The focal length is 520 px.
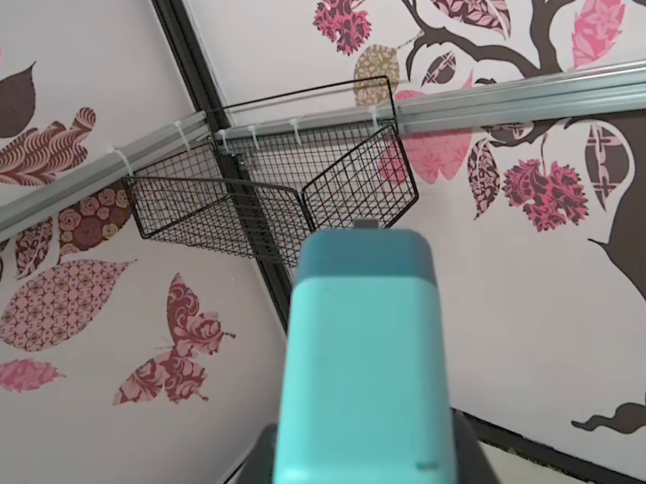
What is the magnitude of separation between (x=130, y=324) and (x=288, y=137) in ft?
1.09

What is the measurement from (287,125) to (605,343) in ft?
1.43

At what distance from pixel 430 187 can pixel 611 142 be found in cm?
21.4

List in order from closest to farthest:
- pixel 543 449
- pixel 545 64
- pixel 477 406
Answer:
pixel 545 64 → pixel 543 449 → pixel 477 406

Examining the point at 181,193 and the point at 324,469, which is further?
the point at 181,193

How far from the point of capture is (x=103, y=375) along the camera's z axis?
751 mm

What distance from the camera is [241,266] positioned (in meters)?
0.88

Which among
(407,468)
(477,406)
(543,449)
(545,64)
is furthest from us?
(477,406)

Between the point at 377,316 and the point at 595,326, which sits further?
the point at 595,326

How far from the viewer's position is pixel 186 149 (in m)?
0.76

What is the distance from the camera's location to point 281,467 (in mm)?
81

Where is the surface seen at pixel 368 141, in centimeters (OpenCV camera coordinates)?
(5.6, -11.5, 60.8)

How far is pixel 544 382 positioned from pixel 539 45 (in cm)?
38.7

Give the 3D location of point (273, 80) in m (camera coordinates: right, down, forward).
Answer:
(-0.066, -0.209, 0.687)

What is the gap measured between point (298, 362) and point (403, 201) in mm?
568

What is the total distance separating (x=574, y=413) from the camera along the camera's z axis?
62.5 centimetres

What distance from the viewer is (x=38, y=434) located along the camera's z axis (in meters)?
0.71

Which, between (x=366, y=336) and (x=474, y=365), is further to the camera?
(x=474, y=365)

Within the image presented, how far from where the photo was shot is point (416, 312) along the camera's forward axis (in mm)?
92

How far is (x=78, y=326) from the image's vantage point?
0.72 m

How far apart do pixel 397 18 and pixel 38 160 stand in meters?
0.47

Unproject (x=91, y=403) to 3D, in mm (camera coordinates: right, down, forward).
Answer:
(-298, 189, 747)

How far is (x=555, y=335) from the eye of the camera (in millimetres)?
590
